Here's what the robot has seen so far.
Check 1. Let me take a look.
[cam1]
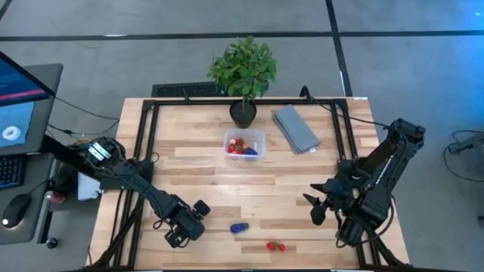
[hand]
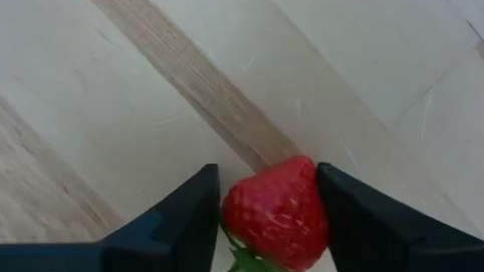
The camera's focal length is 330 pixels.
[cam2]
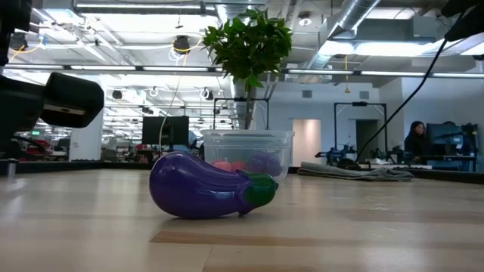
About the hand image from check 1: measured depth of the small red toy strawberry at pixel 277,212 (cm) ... 9
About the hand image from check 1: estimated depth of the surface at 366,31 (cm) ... 11
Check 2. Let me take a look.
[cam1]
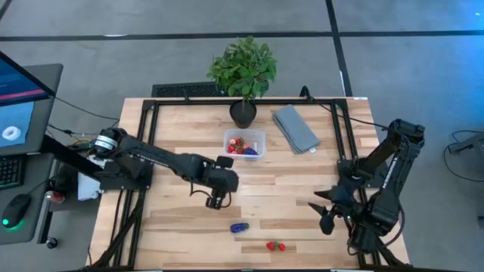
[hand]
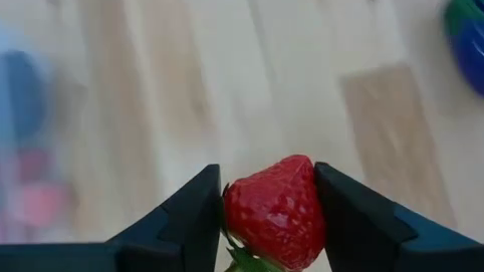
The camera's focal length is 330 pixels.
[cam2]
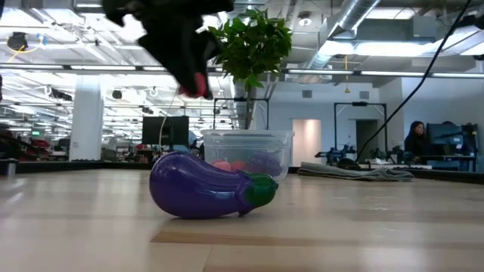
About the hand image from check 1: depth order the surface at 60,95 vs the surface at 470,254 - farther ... surface at 60,95
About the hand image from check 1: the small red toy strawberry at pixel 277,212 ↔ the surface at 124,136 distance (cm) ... 6
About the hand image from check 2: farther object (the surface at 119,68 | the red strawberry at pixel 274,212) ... surface at 119,68
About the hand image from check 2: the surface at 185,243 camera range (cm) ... 6
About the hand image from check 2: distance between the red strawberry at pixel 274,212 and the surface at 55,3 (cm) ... 25
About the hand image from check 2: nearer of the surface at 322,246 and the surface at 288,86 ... surface at 322,246
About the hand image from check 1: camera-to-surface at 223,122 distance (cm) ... 11
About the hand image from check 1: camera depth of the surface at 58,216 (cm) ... 11
